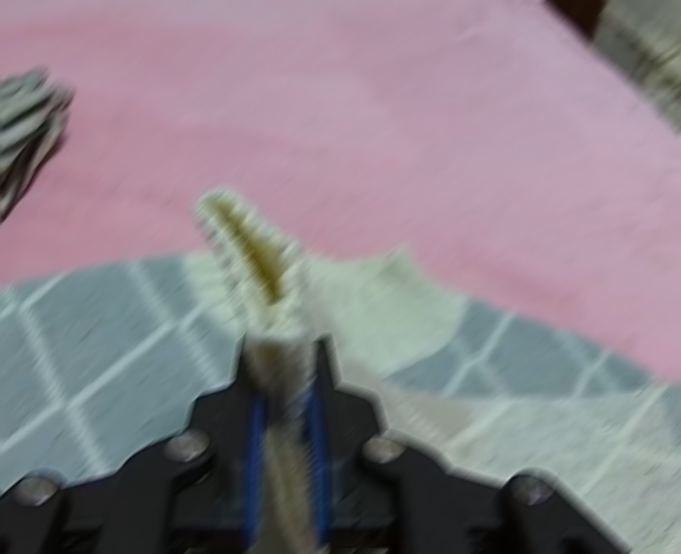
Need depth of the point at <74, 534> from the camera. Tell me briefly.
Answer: The point at <74, 534> sits 5.7 cm from the camera.
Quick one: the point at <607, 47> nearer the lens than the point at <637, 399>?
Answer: no
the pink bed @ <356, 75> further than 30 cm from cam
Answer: yes
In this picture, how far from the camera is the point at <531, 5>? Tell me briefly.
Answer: The distance from the camera to the point at <531, 5> is 101.3 cm.
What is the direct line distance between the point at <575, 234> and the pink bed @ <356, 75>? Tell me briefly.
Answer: The straight-line distance between the point at <575, 234> and the pink bed @ <356, 75> is 30.0 cm.
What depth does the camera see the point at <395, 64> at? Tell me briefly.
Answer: In this image, the depth of the point at <395, 64> is roughly 57.1 cm.
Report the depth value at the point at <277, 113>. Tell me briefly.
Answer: The point at <277, 113> sits 43.1 cm from the camera.
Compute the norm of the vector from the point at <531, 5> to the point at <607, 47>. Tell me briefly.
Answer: The point at <531, 5> and the point at <607, 47> sit about 71.4 cm from each other.
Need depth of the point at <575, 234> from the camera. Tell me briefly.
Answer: The point at <575, 234> sits 39.2 cm from the camera.
